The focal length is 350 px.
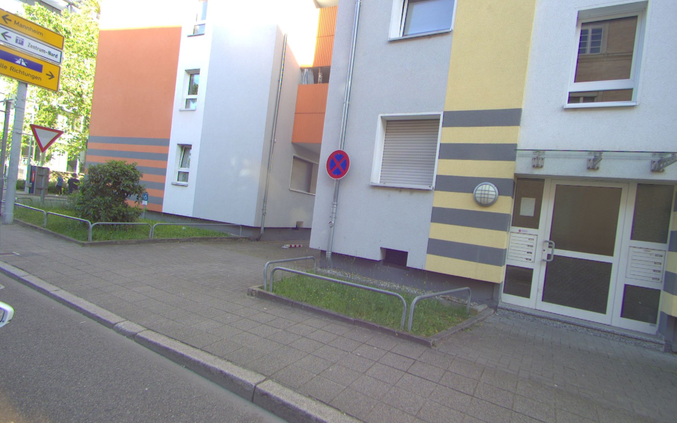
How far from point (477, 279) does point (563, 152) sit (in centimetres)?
231

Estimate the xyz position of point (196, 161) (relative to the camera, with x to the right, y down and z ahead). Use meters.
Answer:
(-5.42, -2.14, 13.10)

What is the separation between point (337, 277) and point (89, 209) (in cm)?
706

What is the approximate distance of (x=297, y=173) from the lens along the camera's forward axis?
1440 centimetres

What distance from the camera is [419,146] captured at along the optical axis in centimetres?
681

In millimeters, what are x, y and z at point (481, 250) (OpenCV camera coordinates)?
(2383, 475, 5862)

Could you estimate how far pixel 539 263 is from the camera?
5.81 metres

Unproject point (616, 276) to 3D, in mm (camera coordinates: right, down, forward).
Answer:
(4207, 816, 5289)

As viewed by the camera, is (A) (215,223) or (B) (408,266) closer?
(B) (408,266)

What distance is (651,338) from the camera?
4.88 metres

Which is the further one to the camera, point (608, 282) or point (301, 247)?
point (301, 247)

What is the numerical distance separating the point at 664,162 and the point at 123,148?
17223mm

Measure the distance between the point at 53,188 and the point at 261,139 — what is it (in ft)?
93.0

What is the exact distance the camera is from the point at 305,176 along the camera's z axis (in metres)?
15.0

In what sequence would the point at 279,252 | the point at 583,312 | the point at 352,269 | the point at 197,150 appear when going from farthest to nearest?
the point at 197,150 → the point at 279,252 → the point at 352,269 → the point at 583,312

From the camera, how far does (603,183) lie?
5425 millimetres

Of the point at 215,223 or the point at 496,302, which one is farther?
the point at 215,223

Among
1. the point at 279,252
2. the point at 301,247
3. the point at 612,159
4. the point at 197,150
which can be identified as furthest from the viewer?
the point at 197,150

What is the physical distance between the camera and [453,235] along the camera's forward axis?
612 cm

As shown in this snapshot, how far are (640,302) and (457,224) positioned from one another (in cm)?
278

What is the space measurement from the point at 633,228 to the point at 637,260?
1.54 ft

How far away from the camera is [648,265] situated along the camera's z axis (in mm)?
5120

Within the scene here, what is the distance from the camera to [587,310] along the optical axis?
5.40 meters
